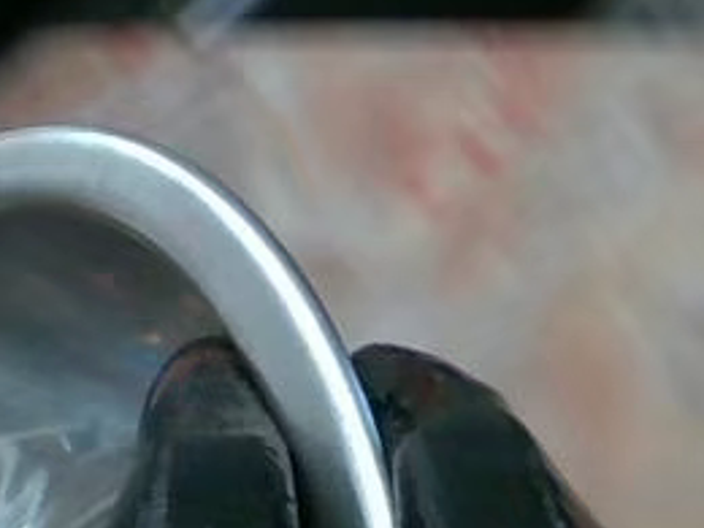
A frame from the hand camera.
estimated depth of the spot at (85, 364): 12.8 centimeters
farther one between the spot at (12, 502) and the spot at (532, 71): the spot at (532, 71)
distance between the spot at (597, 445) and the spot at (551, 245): 7.6 centimeters
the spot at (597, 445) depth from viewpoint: 25.0 centimeters
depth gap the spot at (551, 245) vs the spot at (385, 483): 23.8 centimeters
